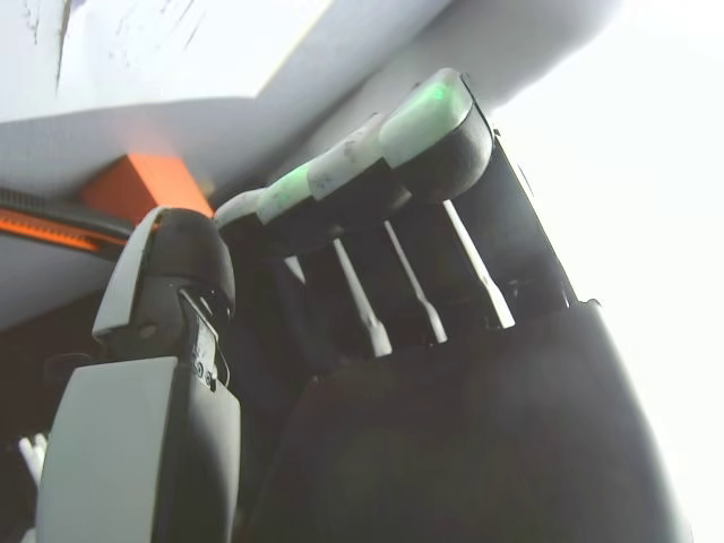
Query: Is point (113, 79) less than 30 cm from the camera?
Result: Yes
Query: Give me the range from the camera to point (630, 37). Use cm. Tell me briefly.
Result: Its depth is about 27 cm.
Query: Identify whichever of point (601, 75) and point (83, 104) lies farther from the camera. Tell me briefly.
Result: I'd go with point (601, 75).
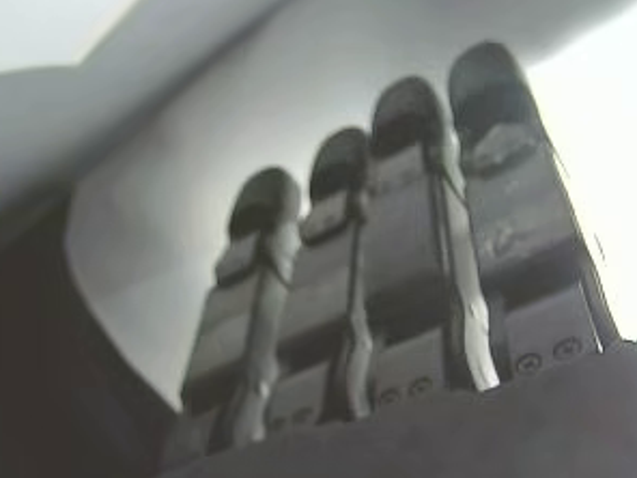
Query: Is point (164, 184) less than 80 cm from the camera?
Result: Yes
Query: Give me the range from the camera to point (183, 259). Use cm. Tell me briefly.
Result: Its depth is about 49 cm.
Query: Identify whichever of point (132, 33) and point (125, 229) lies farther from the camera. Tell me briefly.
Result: I'd go with point (125, 229).
